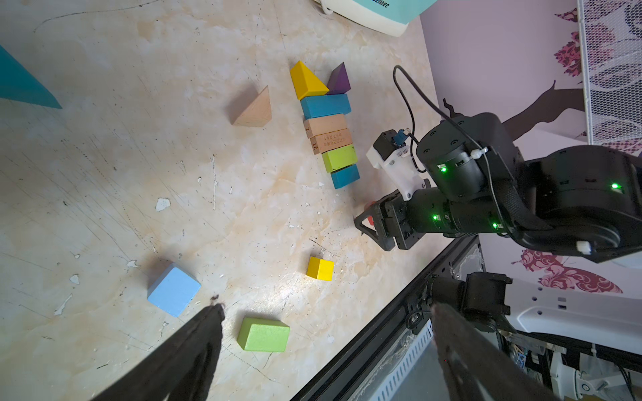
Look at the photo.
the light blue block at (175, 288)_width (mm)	33
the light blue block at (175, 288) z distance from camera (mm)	196
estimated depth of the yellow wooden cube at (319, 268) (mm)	298
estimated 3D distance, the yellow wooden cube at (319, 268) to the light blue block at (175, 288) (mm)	163
